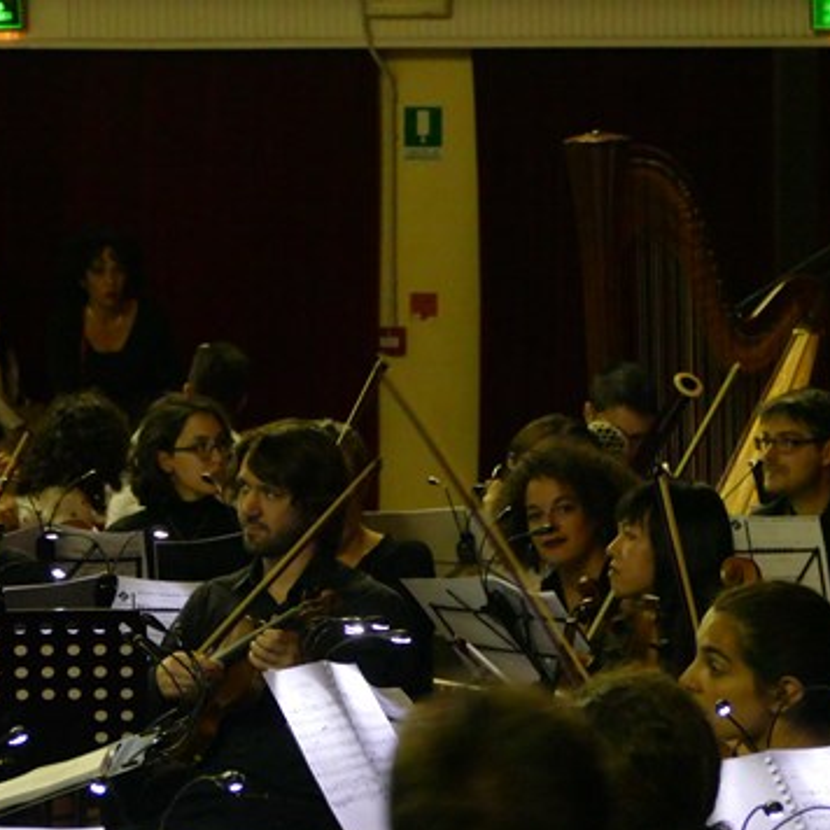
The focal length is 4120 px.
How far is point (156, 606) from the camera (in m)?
9.08
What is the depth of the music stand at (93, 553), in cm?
1005.7
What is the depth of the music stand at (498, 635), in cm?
831.5
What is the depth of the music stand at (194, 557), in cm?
1072.7
